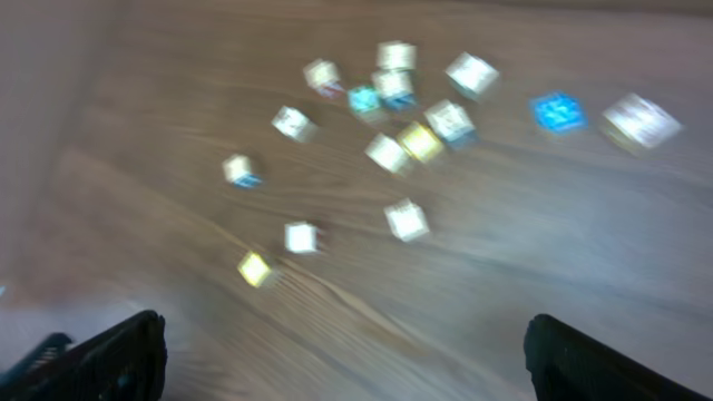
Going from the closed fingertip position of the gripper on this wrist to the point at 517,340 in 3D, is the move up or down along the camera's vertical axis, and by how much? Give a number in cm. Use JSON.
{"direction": "down", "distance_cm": 9.6}

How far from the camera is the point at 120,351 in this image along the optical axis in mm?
77

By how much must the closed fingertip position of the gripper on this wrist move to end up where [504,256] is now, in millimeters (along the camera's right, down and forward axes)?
(148, 22, 259)

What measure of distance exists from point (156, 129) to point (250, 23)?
0.802 ft

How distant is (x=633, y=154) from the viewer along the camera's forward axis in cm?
32.6

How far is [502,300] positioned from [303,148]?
0.30 metres

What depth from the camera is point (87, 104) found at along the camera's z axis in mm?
744

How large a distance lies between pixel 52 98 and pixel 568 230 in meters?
1.02

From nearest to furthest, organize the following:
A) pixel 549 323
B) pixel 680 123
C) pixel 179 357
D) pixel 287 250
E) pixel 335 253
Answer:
pixel 549 323 → pixel 680 123 → pixel 335 253 → pixel 287 250 → pixel 179 357

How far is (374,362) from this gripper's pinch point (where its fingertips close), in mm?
322

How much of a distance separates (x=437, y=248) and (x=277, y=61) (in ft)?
1.20

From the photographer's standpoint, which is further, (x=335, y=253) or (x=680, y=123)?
(x=335, y=253)

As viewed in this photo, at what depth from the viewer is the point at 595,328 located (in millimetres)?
311

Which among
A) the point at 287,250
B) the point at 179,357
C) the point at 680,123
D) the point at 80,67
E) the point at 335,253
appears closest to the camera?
the point at 680,123

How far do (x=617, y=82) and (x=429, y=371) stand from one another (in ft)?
1.10

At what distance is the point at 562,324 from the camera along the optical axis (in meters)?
0.08

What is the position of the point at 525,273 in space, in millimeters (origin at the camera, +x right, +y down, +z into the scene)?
(164, 71, 343)

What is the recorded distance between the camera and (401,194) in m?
0.41

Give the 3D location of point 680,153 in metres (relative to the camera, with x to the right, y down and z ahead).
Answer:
(0.285, -0.040, 0.312)

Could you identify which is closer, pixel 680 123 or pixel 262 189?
pixel 680 123

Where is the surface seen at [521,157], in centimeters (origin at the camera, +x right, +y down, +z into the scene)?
(17.2, -4.2, 36.7)

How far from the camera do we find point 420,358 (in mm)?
365

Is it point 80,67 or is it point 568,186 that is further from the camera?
point 80,67

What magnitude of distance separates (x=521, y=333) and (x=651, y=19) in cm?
32.5

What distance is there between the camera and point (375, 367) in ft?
1.25

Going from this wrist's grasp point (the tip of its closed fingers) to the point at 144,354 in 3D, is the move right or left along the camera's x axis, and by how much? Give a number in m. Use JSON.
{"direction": "left", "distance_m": 0.050}

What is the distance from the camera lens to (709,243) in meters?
0.29
